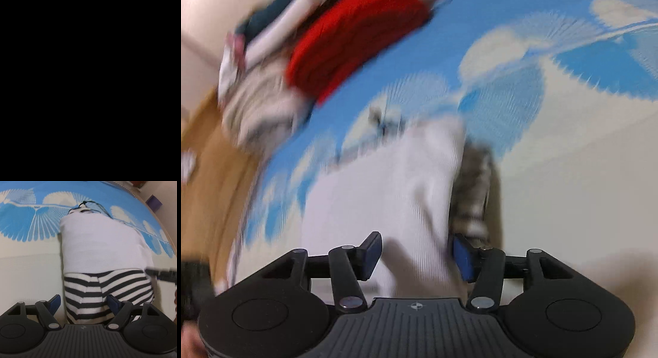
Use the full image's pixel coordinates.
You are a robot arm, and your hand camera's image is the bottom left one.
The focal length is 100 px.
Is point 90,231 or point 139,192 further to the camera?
point 139,192

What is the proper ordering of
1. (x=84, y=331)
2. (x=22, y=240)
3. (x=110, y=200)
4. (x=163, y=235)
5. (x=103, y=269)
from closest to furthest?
(x=84, y=331), (x=103, y=269), (x=22, y=240), (x=110, y=200), (x=163, y=235)

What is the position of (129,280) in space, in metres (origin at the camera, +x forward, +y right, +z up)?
(0.181, 0.078, -0.021)

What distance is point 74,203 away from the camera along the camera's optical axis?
35.7cm

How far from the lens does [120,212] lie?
1.609 ft

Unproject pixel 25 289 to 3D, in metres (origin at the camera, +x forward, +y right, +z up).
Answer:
(0.173, -0.127, -0.040)

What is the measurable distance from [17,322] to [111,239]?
0.670 ft

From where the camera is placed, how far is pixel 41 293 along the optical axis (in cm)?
18.4

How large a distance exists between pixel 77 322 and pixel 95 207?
0.457 metres

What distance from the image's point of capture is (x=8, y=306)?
0.465 ft

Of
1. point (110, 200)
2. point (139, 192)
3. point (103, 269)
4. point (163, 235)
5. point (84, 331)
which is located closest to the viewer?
point (84, 331)

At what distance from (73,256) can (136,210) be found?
79.5 centimetres

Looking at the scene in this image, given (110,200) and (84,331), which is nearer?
(84,331)

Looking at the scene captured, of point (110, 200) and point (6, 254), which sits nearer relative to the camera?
point (6, 254)

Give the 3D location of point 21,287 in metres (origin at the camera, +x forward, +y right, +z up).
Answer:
(0.171, -0.135, -0.035)

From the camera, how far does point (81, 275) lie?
165mm

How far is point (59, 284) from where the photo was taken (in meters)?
0.207

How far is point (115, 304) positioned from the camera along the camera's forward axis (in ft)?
0.369

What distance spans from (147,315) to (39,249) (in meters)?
0.241

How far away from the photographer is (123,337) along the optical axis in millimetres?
48

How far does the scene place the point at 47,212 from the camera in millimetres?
277

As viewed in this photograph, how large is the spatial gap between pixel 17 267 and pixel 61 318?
0.469 feet

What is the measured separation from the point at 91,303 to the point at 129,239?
7.19 inches
